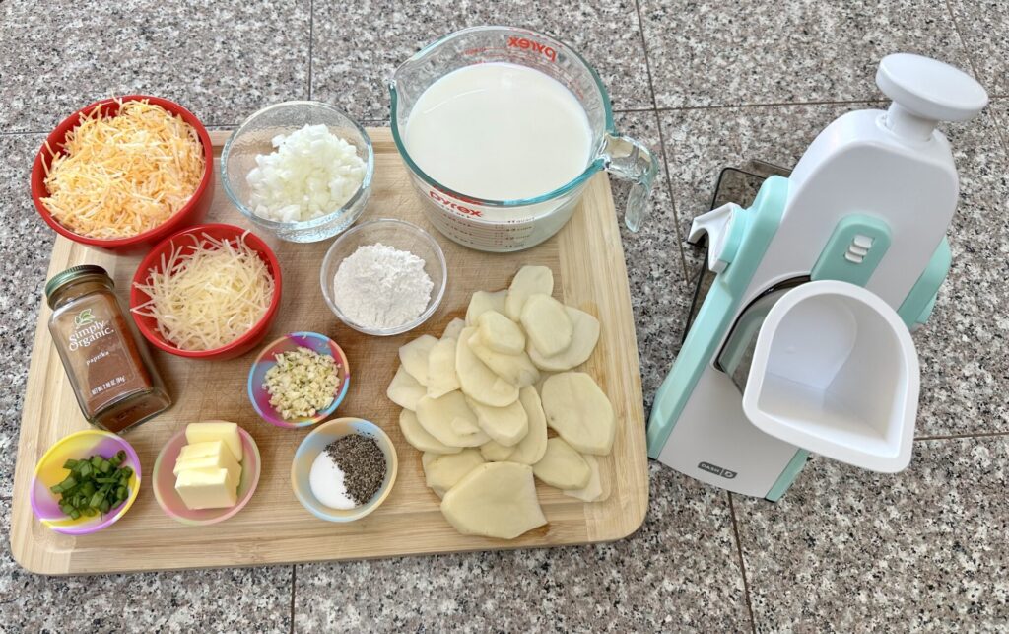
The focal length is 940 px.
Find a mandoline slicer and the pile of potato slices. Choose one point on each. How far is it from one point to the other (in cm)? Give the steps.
Mandoline slicer: pixel (821, 296), depth ≈ 57.6 cm
Pile of potato slices: pixel (505, 408), depth ≈ 67.9 cm
Offset in the image plane ≈ 20.8 cm
Depth offset = 67.9 - 57.6 = 10.3 cm
Total distance = √(offset in the image plane² + depth offset²) = √(20.8² + 10.3²) = 23.2 cm
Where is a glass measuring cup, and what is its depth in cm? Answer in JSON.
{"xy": [529, 210], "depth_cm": 67.5}
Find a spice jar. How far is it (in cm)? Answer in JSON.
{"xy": [101, 351], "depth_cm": 66.8}
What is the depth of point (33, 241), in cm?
81.6
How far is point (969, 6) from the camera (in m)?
0.980
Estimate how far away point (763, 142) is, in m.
0.895
